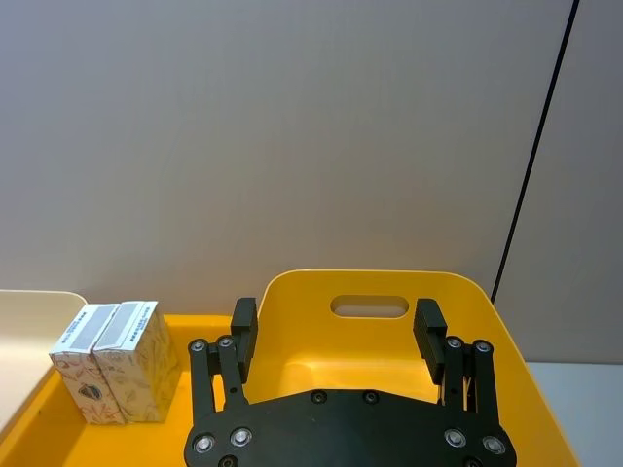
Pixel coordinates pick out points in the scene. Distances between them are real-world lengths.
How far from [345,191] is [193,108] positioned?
0.469ft

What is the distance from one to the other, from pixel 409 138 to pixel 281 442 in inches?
10.17

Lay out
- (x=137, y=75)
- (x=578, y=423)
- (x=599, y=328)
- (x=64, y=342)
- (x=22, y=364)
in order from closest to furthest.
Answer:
(x=137, y=75) < (x=64, y=342) < (x=578, y=423) < (x=599, y=328) < (x=22, y=364)

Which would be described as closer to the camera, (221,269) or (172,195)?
(172,195)

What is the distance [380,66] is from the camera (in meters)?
0.283

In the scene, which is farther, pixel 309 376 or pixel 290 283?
pixel 309 376

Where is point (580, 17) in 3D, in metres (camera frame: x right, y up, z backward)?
(0.182, 0.148, -0.259)

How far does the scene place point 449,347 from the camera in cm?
14.4

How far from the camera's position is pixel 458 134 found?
305 mm

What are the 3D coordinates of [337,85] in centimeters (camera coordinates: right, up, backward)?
(1.8, 11.4, -29.1)

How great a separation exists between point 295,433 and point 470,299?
30.1 centimetres

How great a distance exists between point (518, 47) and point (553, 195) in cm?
12.9

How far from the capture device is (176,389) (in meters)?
0.394

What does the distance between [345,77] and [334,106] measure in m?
0.023

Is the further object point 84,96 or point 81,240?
point 81,240

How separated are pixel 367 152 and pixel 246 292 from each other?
0.193 meters

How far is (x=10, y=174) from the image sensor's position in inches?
13.61

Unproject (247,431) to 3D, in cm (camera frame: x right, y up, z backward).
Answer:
(-1.9, -5.8, -11.1)

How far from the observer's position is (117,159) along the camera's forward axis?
0.333 meters

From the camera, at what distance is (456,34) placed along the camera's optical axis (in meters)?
0.269

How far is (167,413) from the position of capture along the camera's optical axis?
37.1cm

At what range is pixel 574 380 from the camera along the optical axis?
40.3cm

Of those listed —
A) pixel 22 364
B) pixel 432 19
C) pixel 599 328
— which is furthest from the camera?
pixel 22 364
